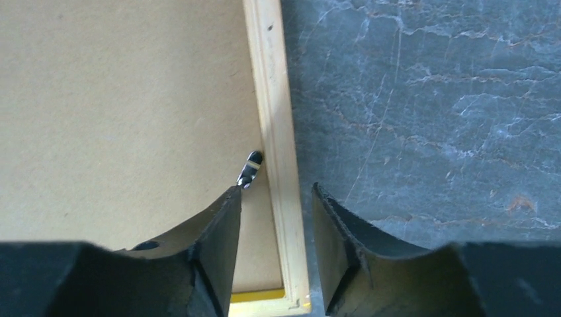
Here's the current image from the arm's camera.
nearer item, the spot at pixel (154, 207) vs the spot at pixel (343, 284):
the spot at pixel (343, 284)
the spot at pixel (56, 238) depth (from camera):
7 inches
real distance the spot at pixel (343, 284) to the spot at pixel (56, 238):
7 inches
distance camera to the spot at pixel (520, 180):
7 inches
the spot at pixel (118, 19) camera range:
5 inches
